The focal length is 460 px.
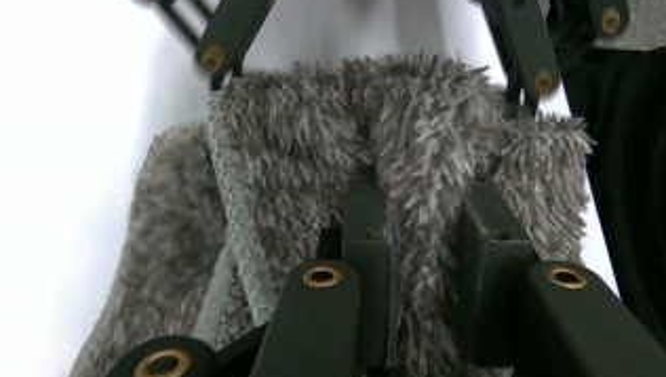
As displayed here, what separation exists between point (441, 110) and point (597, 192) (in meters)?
0.216

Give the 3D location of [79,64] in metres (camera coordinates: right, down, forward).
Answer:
(-0.092, -0.045, 0.173)

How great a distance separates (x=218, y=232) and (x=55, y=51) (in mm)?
121

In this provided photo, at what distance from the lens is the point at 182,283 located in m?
0.103

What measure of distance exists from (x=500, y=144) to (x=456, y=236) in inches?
0.86

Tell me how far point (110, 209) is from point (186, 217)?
6.9 centimetres

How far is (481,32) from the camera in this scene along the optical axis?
0.185 m

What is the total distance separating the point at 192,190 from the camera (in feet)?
0.332

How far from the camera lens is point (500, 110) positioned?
85mm

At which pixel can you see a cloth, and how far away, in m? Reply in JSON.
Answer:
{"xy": [239, 205], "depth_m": 0.089}

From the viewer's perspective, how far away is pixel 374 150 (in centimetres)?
8.5

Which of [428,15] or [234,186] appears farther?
[428,15]

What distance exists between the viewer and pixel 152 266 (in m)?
0.103

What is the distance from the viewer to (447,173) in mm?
78

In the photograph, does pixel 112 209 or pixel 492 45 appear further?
pixel 492 45

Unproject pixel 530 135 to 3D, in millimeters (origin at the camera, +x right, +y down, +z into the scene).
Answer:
(39, -11, 88)

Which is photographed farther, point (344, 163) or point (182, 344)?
point (344, 163)

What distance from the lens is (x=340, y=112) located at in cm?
8.7
